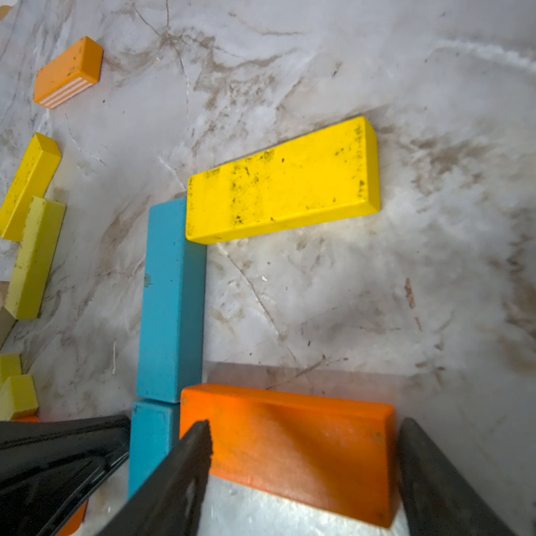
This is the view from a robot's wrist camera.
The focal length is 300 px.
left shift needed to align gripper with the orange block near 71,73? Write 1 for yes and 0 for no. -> 1
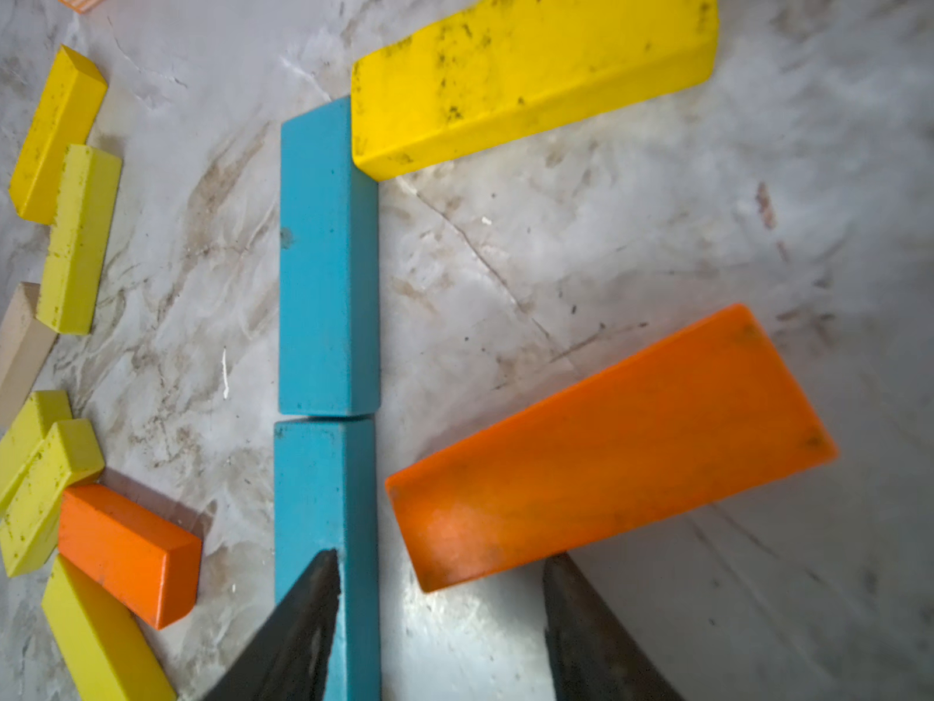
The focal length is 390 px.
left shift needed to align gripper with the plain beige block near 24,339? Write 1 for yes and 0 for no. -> 1
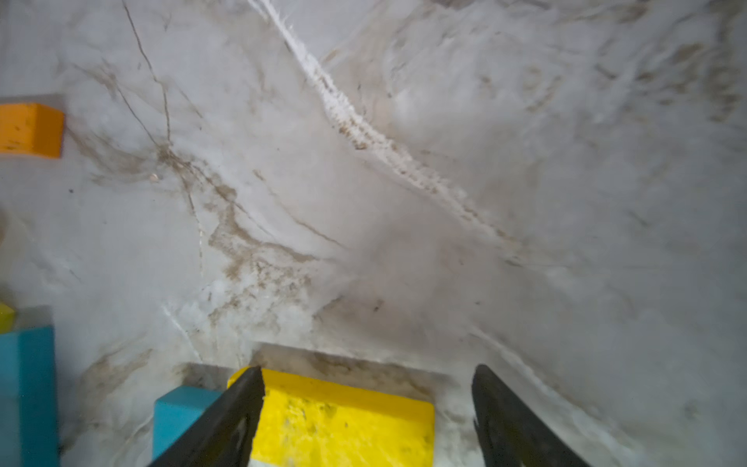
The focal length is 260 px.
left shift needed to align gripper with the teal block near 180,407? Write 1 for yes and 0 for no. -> 1
